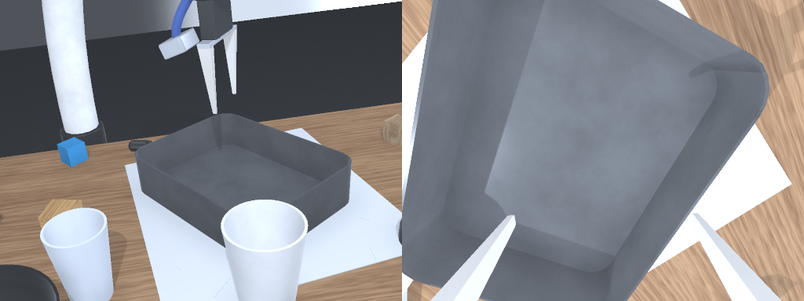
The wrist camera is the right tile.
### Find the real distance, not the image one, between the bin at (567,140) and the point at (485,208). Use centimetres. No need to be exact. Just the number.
12

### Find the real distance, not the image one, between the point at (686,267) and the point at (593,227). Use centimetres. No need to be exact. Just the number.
14

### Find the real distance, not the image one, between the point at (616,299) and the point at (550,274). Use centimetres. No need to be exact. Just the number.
8

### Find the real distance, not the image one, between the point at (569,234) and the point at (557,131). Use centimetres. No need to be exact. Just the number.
13

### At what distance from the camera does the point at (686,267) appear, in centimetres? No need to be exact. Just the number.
29

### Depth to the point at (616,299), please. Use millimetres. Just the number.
226

